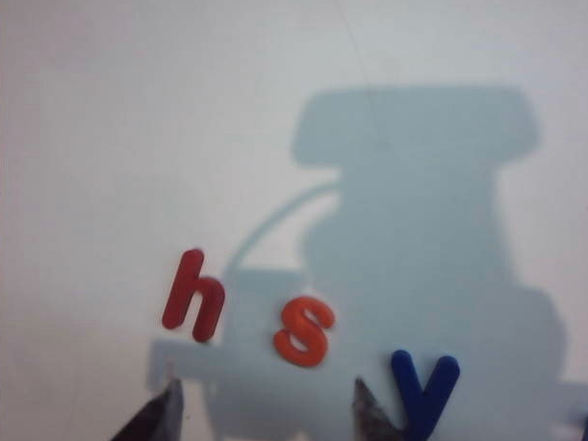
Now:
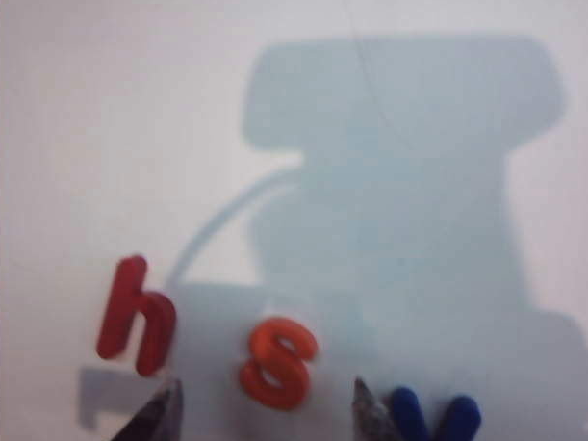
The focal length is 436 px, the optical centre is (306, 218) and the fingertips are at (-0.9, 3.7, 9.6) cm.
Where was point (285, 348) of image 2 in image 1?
[310, 320]
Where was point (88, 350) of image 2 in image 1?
[156, 322]
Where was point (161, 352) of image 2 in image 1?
[212, 324]
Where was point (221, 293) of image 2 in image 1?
[261, 278]
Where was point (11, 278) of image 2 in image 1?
[94, 267]
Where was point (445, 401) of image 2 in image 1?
[433, 359]
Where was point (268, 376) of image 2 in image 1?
[296, 342]
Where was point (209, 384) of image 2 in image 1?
[250, 348]
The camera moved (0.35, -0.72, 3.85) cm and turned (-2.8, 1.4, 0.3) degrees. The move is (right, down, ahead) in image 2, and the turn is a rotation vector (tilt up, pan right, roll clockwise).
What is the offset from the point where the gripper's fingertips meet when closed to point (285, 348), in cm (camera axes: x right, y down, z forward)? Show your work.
Same point in image 1: (310, 320)
Lens distortion: small
Without the rotation = (310, 320) rotated by (2.8, -1.4, -0.3) degrees = (300, 298)
Disparity in y = 298 - 348 = -50 px
Pixels from centre = 298 - 218 = 80 px
Depth = (focal length · move down - pixels from centre · move ahead) / disparity = (436 · (-0.72) - 80 · 3.85) / (-50) = (-313.92 - 308) / (-50) = -621.92 / (-50) = 12.4 cm
Right of the camera = (x - centre x) · depth / focal length = (285 - 306) · 12.4 / 436 = -0.6 cm
Down from the camera = (y - centre y) · depth / focal length = (348 - 218) · 12.4 / 436 = 3.7 cm
Offset = (right, down, depth) - fingertips = (-0.6, 3.7, 12.4) - (-0.9, 3.7, 9.6) = (0.3, 0.0, 2.8) cm
Between the fingers? no
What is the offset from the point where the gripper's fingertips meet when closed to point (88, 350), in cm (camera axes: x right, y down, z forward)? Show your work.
Same point in image 1: (156, 322)
Lens distortion: small
Without the rotation = (156, 322) rotated by (2.8, -1.4, -0.3) degrees = (146, 301)
Disparity in x = 146 - 88 = 58 px
Pixels from centre = 146 - 306 = -160 px
Depth = (focal length · move right - pixels from centre · move ahead) / disparity = (436 · 0.35 - (-160) · 3.85) / 58 = (152.6 - (-616)) / 58 = 768.6 / 58 = 13.3 cm
Right of the camera = (x - centre x) · depth / focal length = (88 - 306) · 13.3 / 436 = -6.7 cm
Down from the camera = (y - centre y) · depth / focal length = (350 - 218) · 13.3 / 436 = 4.0 cm
Offset = (right, down, depth) - fingertips = (-6.7, 4.0, 13.3) - (-0.9, 3.7, 9.6) = (-5.8, 0.3, 3.7) cm
Between the fingers? no
